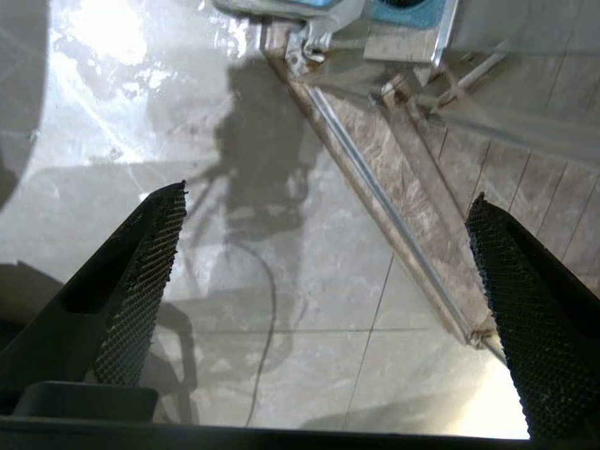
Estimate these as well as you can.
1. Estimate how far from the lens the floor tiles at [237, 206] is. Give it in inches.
22.2 inches
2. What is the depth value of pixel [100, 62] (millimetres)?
445 millimetres
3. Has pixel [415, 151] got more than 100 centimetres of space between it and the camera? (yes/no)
no
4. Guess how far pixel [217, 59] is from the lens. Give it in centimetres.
48.3 centimetres
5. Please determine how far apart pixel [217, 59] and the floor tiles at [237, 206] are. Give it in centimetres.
19.3 centimetres
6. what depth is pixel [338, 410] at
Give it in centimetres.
76.7 centimetres
